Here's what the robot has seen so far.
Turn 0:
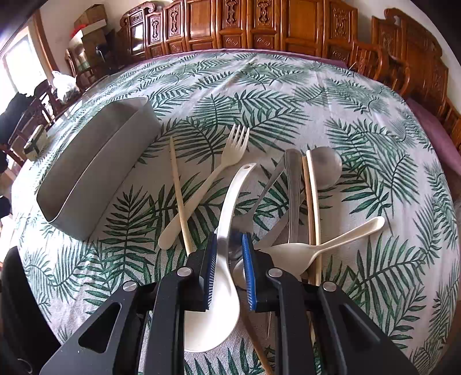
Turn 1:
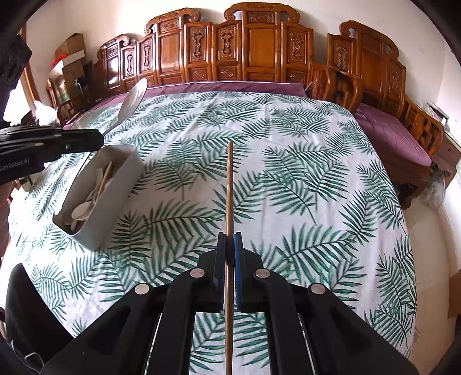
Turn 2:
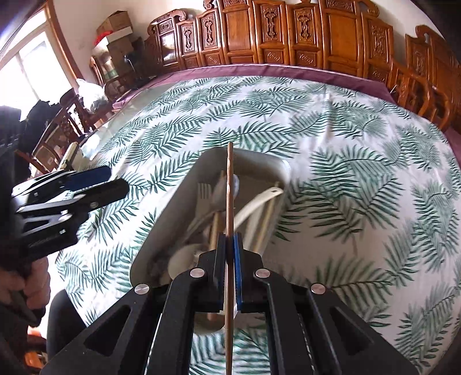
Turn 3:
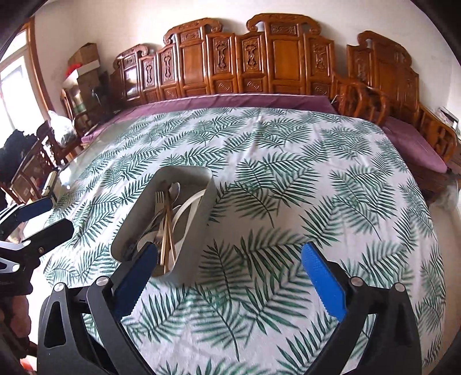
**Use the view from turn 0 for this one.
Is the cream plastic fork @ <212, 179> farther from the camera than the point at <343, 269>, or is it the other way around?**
That's the cream plastic fork @ <212, 179>.

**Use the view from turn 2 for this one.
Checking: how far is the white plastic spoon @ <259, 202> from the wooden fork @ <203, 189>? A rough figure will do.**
Somewhere around 8 cm.

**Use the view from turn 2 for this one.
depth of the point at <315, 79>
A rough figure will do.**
Estimated at 69 cm.

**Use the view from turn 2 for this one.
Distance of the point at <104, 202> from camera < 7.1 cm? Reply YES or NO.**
NO

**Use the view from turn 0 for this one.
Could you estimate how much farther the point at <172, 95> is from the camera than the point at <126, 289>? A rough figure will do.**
It's 25 cm deeper.

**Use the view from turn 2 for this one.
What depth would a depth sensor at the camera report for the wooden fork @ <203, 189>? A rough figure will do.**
25 cm, roughly.

